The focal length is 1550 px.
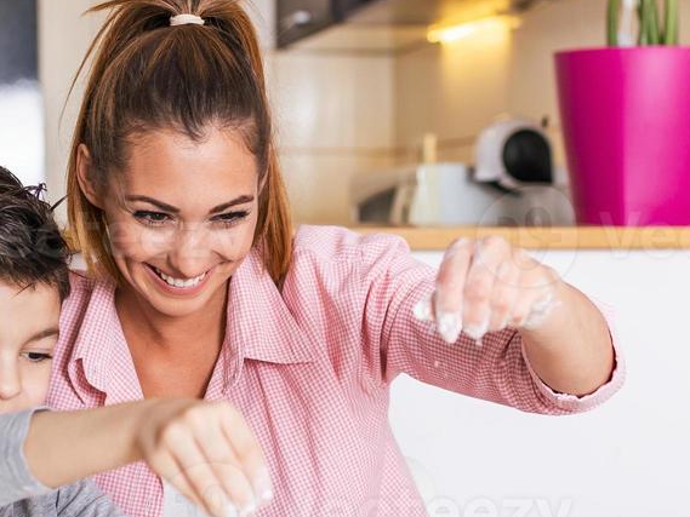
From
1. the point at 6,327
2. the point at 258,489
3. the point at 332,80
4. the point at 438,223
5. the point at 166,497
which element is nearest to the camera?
the point at 258,489

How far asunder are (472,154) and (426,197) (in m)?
0.76

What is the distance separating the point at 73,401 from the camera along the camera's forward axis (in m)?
1.46

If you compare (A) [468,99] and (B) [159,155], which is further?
(A) [468,99]

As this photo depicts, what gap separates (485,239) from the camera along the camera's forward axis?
1069mm

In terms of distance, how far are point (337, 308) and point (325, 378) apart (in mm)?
71

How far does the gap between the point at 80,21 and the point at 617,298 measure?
2.49 metres

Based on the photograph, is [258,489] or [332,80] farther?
[332,80]

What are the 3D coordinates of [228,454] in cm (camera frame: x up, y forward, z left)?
(-11, 85, 6)

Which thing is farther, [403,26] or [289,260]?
[403,26]

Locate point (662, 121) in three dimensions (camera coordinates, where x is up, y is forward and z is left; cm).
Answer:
(18, 202, -41)

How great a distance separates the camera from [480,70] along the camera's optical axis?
3.53 metres

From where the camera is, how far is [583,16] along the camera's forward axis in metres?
2.90

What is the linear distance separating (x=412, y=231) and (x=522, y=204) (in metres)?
0.81

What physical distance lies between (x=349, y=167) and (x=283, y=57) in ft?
1.16

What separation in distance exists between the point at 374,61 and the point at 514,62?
107 centimetres

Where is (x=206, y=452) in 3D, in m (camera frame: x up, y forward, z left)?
(-0.11, 0.85, 0.08)

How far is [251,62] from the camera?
4.75 ft

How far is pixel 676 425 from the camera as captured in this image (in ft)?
6.60

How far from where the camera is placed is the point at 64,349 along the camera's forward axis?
1.50m

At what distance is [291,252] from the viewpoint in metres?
1.55

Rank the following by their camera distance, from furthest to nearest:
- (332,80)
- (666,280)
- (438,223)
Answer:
(332,80) > (438,223) > (666,280)

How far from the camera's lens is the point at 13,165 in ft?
13.2
